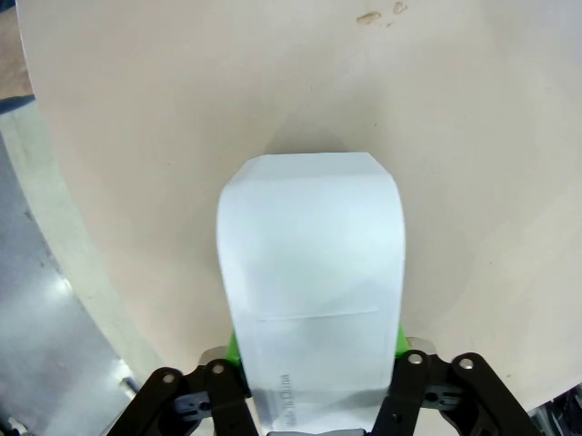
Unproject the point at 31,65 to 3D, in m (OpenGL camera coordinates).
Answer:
(-0.144, 0.087, -0.126)

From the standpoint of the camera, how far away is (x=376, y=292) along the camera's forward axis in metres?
0.087

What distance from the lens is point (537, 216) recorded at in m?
0.143

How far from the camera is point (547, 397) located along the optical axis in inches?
7.95

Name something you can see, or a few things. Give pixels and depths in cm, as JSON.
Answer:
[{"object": "small white box", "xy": [309, 263], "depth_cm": 8.4}]

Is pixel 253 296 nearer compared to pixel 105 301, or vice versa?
pixel 253 296

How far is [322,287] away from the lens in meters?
0.086

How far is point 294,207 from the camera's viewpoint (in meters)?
0.083

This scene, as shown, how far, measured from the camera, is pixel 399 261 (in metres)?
0.085

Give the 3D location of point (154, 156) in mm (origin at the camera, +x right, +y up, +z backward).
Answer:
(-64, 31, -143)

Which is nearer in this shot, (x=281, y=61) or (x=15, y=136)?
(x=281, y=61)

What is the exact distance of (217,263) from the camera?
16.2 centimetres

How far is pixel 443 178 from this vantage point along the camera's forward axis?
0.457ft

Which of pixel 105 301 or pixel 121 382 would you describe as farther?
pixel 121 382

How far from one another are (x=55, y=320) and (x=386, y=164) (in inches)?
72.95

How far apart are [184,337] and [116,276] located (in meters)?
0.054

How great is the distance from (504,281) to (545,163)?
6.9 cm

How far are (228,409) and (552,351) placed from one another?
24.0 centimetres
